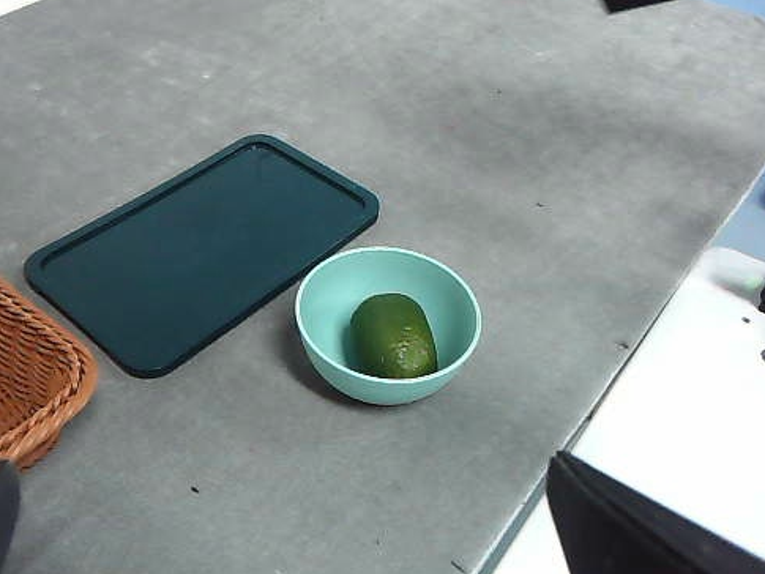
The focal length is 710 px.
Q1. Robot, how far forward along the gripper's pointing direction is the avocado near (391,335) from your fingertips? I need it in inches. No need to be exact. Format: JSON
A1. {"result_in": 13}

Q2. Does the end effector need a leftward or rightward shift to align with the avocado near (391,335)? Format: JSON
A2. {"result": "right"}

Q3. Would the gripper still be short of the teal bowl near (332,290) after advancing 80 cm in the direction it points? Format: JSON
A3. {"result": false}

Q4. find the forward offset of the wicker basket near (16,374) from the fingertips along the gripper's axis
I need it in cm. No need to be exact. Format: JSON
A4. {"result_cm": 31}

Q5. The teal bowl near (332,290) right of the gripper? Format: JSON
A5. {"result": true}

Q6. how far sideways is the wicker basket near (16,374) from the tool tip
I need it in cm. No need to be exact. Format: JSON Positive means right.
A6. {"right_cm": -18}

